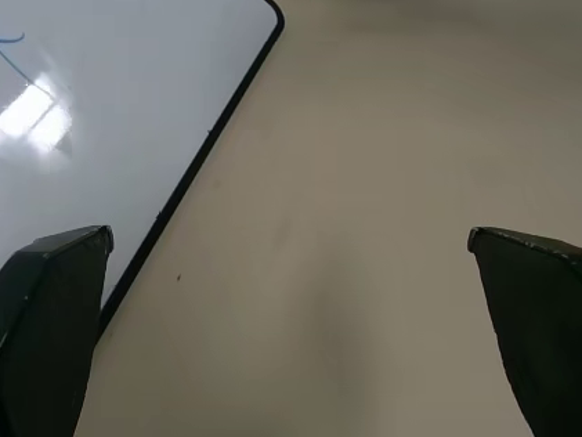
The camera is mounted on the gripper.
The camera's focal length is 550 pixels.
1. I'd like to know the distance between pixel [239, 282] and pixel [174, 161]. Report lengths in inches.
2.3 inches
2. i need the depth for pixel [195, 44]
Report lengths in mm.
239 millimetres
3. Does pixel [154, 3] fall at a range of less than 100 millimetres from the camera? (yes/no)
No
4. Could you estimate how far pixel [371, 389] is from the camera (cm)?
16.2 centimetres
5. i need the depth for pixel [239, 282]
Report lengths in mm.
192 millimetres
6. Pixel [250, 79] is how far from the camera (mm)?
260 millimetres
